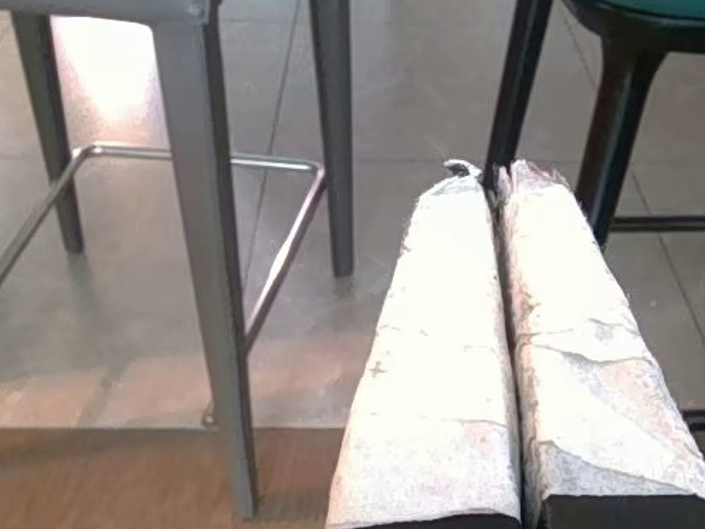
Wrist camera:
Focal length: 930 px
In this image, the depth of the spot at pixel [97, 43] is roughly 1.92 m.
From the viewpoint of this photo, the spot at pixel [60, 402] is 1.10 m away.
Comparing the spot at pixel [101, 258] and the spot at pixel [260, 111], the more distant object is the spot at pixel [260, 111].
A straight line from the spot at pixel [117, 77] to the spot at pixel [389, 50] would be 0.55 m long.
The spot at pixel [117, 77] is at a depth of 1.80 m.
Given the spot at pixel [389, 50] and the spot at pixel [273, 373], the farther one from the lens is the spot at pixel [389, 50].
The direct distance between the spot at pixel [273, 373] and the spot at pixel [260, 111] works out to 0.70 m.
